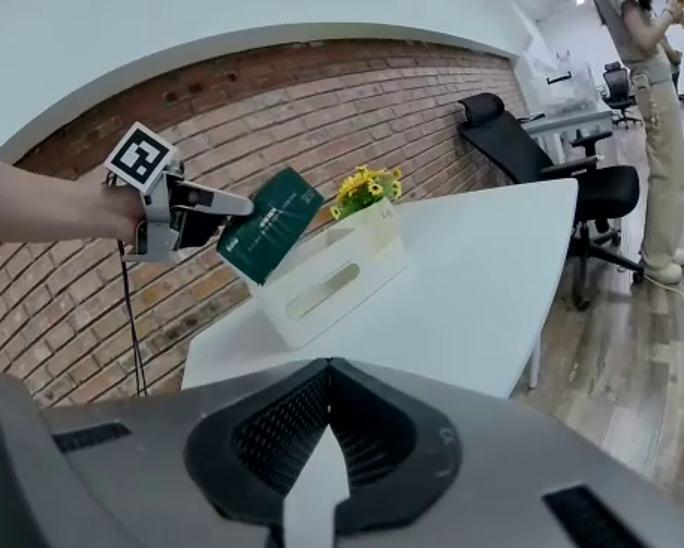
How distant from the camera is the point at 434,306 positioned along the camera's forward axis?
0.268 meters

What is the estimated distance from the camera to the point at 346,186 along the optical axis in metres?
0.592

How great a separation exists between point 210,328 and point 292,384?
0.578 m

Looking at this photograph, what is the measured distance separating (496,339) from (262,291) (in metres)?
0.263

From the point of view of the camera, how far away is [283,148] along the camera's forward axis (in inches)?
24.13

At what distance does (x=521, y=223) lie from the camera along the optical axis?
314mm

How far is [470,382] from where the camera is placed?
167mm

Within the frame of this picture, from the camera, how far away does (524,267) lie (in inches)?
9.38

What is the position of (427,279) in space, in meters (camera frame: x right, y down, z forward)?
(0.125, 0.009, 0.322)

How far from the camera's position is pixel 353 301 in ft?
1.115

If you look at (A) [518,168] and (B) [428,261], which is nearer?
(B) [428,261]

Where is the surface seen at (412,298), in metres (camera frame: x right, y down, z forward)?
(0.095, 0.034, 0.301)

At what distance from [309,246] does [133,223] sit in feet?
0.916

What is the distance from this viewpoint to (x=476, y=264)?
0.293 m

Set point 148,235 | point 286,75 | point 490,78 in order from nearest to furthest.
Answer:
point 148,235 < point 286,75 < point 490,78

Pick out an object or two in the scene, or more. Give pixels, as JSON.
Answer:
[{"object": "cream holder", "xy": [331, 279]}]

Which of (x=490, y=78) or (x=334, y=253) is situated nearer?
(x=334, y=253)

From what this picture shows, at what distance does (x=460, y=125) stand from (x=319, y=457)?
139.7 cm
